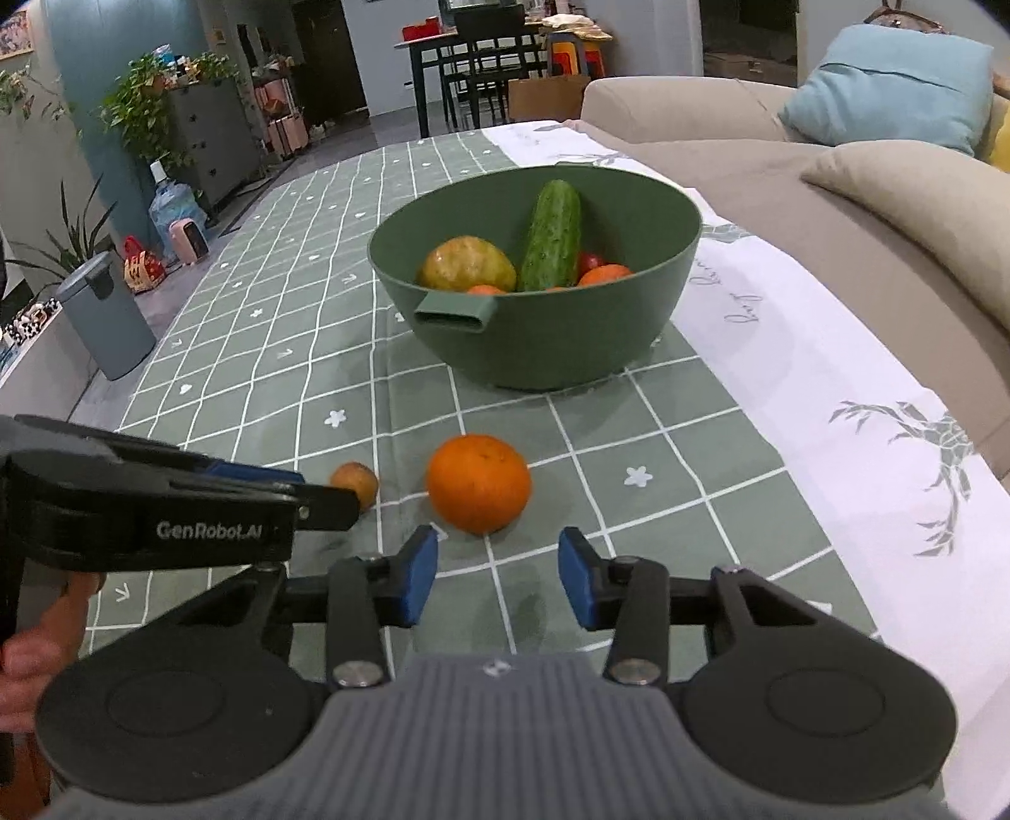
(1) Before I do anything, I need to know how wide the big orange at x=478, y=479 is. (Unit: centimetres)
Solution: 4.4 centimetres
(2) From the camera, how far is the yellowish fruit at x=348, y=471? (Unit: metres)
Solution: 0.216 metres
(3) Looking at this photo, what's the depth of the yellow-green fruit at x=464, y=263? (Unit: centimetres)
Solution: 27.1 centimetres
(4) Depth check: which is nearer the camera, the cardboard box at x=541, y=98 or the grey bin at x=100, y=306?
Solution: the grey bin
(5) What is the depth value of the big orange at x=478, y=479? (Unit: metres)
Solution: 0.187 metres
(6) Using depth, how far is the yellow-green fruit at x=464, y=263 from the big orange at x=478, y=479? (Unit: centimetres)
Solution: 14.5 centimetres
